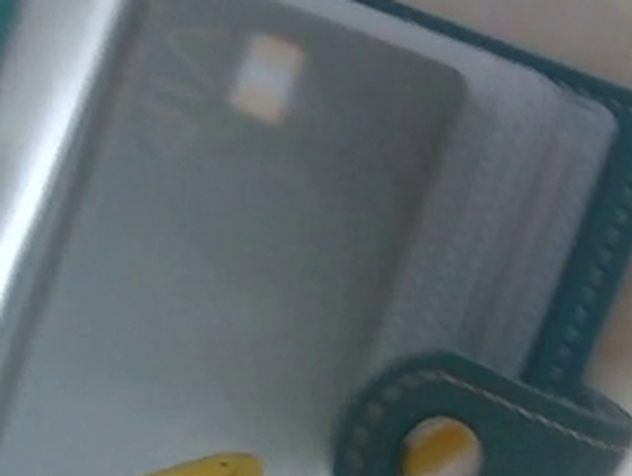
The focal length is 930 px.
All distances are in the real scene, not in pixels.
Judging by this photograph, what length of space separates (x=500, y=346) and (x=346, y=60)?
0.045 metres

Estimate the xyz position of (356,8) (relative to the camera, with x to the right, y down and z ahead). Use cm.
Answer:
(0.6, -3.3, 13.1)

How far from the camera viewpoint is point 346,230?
134mm

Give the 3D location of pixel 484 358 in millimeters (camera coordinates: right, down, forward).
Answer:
(23, 17, 128)

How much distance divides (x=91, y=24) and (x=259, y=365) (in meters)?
0.055

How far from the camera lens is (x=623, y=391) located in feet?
0.436

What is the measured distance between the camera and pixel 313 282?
136 mm

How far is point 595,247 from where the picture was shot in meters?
0.125

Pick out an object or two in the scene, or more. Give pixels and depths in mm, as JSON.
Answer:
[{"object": "snap strap", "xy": [481, 458], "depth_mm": 120}, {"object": "grey credit card", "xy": [259, 256], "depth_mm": 137}]

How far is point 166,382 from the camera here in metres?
0.143

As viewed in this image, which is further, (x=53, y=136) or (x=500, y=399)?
(x=53, y=136)

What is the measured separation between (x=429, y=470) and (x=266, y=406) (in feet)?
0.099

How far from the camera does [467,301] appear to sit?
129 millimetres

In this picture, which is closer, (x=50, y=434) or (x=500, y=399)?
(x=500, y=399)

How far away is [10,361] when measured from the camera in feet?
0.491

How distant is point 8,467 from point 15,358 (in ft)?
0.053

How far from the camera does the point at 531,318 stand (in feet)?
0.417
